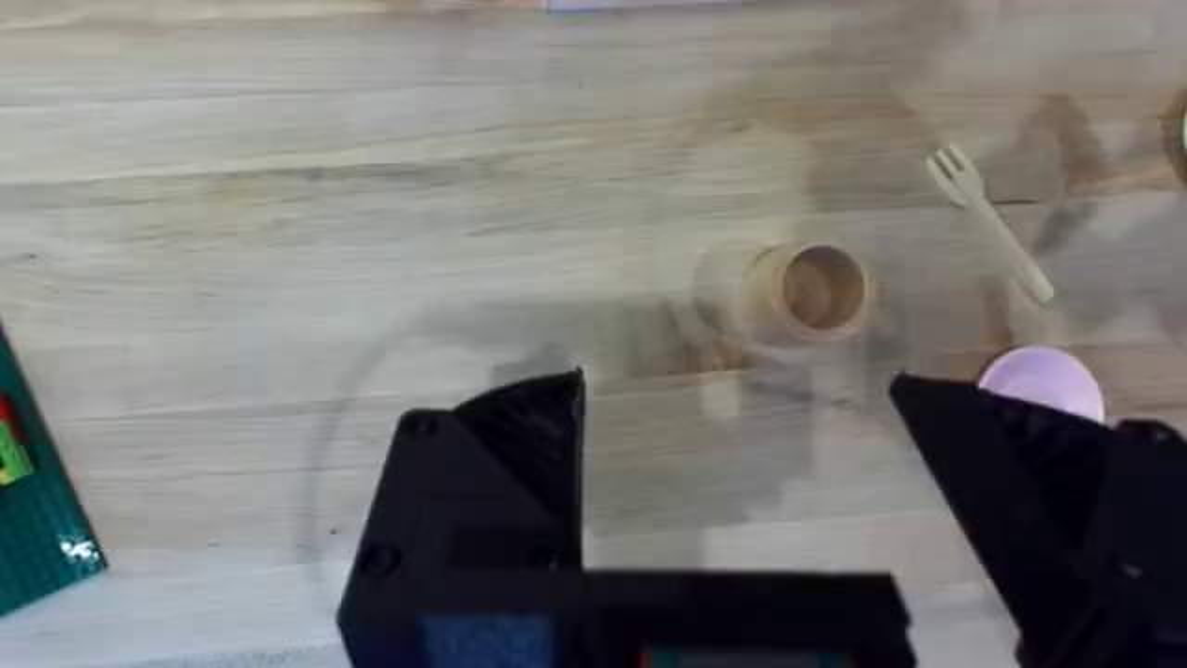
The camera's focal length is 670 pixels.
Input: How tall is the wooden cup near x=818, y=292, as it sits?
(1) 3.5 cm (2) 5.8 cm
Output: (2)
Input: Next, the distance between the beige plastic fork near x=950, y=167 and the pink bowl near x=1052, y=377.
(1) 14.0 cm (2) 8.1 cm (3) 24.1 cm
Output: (1)
